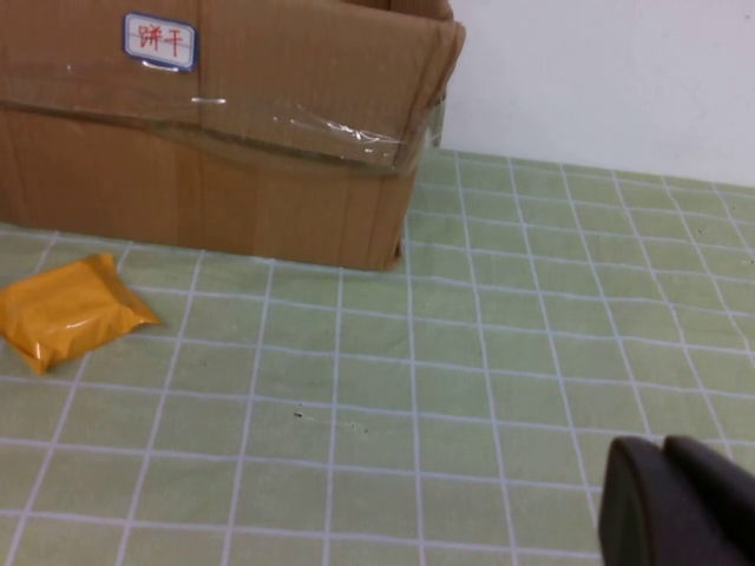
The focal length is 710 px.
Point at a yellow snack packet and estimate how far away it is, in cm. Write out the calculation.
Location: (59, 313)
Endpoints: (54, 269), (89, 349)
Size in pixels = √((89 - 54)² + (349 - 269)²) = 87 px
True size ≈ 5.5 cm
Distance from the camera = focal length · true size / size in pixels = 710 · 5.5 / 87 = 44.9 cm
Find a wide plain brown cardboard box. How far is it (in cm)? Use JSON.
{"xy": [276, 150], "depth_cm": 43.8}
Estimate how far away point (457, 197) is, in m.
0.609
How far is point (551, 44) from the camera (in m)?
0.601
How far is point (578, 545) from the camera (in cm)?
38.7
